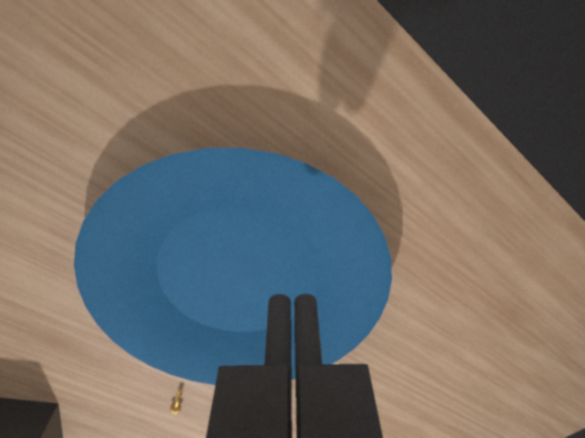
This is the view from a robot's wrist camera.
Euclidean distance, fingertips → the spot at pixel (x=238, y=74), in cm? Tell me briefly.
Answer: Around 8.9 cm to the spot at pixel (x=238, y=74).
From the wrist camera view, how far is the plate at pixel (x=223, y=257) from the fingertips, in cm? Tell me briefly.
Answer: 6.1 cm from the fingertips.
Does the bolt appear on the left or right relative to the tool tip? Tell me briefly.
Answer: Easy: left.
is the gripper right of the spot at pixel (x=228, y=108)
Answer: Yes.
